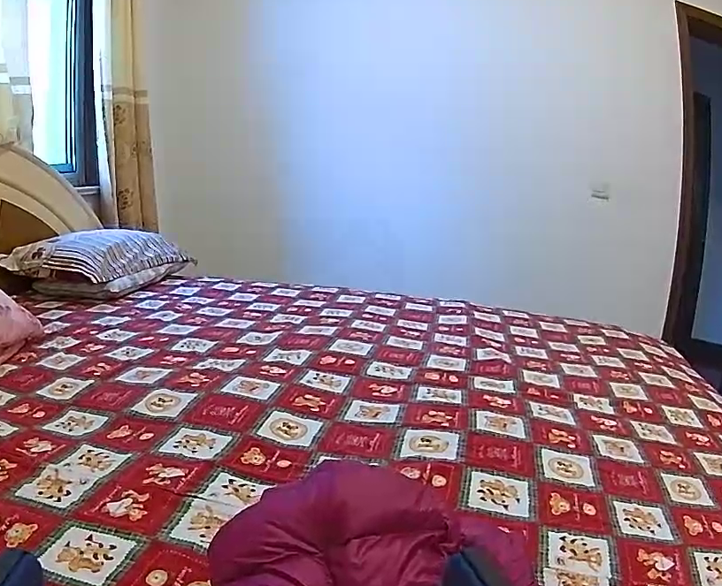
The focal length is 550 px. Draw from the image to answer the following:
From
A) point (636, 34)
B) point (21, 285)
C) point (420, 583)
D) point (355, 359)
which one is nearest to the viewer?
point (420, 583)

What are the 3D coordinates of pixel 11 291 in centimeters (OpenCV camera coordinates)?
(-104.7, -4.5, 141.2)

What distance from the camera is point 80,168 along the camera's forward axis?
1.94m

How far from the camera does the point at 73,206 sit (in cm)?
172.7

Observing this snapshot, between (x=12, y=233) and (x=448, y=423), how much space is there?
1.40 metres

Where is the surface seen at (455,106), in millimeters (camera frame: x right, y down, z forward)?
(458, -862, 2388)

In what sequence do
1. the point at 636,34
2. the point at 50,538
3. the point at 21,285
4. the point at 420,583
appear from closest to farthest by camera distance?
the point at 420,583 < the point at 50,538 < the point at 21,285 < the point at 636,34

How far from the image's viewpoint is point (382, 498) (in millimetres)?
371

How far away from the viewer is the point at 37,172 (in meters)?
1.52

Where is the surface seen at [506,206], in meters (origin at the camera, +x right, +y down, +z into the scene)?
(0.677, -0.413, 2.443)

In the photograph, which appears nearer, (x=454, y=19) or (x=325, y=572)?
(x=325, y=572)

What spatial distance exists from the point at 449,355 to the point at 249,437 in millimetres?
547

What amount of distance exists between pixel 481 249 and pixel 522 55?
958 millimetres

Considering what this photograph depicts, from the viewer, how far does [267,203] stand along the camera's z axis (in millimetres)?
2542

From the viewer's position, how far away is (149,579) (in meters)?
0.39

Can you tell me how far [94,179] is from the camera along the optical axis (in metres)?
1.96

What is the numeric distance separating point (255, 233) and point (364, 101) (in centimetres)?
82.5

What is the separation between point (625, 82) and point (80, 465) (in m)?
2.66

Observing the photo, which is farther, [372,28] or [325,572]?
[372,28]

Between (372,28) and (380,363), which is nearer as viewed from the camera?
(380,363)

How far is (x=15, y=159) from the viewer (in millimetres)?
1402

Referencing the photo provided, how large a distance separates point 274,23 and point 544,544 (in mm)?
2490

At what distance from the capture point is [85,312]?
4.127 ft
